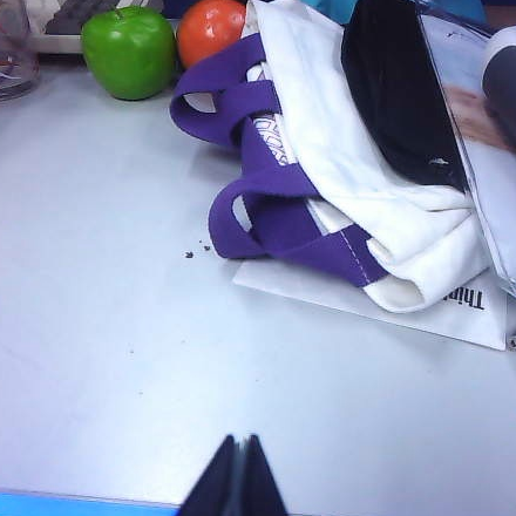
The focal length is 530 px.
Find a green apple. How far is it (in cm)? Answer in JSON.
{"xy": [128, 42], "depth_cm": 44.9}
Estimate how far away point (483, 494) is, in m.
0.210
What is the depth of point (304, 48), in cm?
39.3
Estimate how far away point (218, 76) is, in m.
0.382
